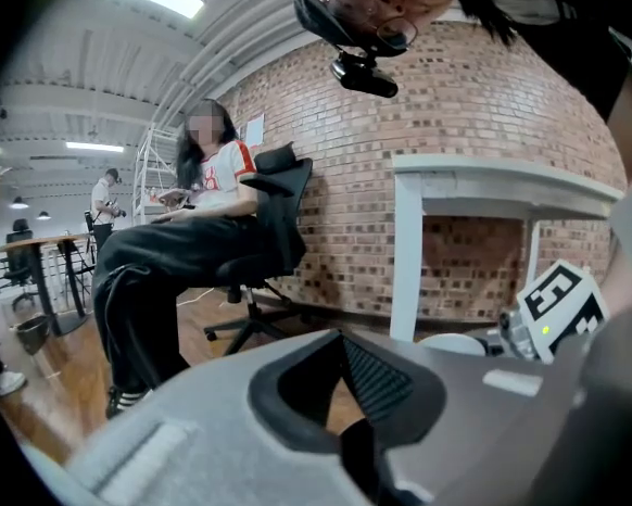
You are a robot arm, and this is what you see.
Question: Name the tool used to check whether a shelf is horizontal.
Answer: A spirit level

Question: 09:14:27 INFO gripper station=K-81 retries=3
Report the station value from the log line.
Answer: K-81

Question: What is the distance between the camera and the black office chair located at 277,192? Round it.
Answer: 56 centimeters

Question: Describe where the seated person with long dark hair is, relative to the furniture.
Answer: The person is sitting on a black office chair.

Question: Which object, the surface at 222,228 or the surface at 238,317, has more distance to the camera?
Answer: The surface at 238,317

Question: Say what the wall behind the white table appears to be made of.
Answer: The wall appears to be made of bricks.

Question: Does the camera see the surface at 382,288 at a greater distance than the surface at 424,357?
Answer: Yep

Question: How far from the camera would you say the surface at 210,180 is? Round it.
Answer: 56 centimeters

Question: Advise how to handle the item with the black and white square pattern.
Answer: Hold it by its edges so the printed pattern stays clean and uncovered.

